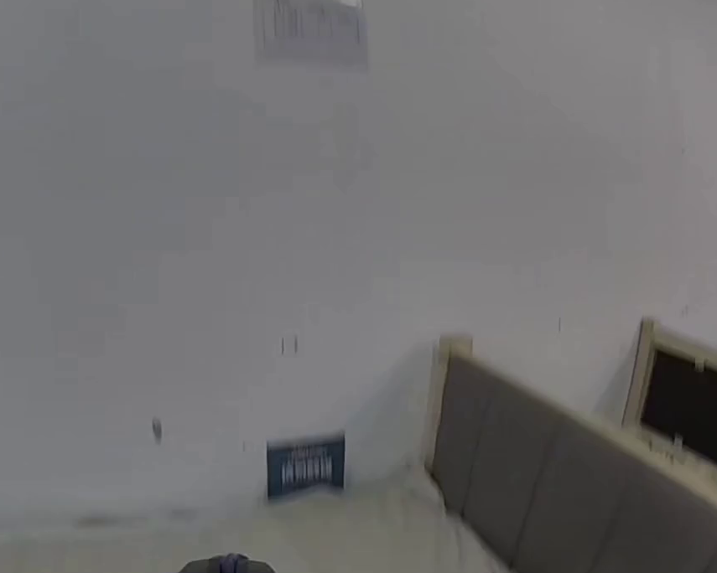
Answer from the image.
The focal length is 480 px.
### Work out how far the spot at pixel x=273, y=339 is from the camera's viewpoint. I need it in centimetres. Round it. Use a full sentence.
From the viewpoint of this photo, the spot at pixel x=273, y=339 is 91 cm away.

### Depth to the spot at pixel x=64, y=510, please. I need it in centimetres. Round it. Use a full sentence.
Measured from the camera, the spot at pixel x=64, y=510 is 76 cm away.

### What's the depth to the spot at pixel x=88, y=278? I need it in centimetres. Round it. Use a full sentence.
From the lens, the spot at pixel x=88, y=278 is about 74 cm away.

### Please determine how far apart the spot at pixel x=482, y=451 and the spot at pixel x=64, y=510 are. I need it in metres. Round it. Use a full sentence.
The direct distance between the spot at pixel x=482, y=451 and the spot at pixel x=64, y=510 works out to 0.84 m.

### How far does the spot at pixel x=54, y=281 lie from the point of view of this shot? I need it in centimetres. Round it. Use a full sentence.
The spot at pixel x=54, y=281 has a depth from the camera of 72 cm.

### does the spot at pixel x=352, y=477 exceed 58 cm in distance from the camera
Yes.

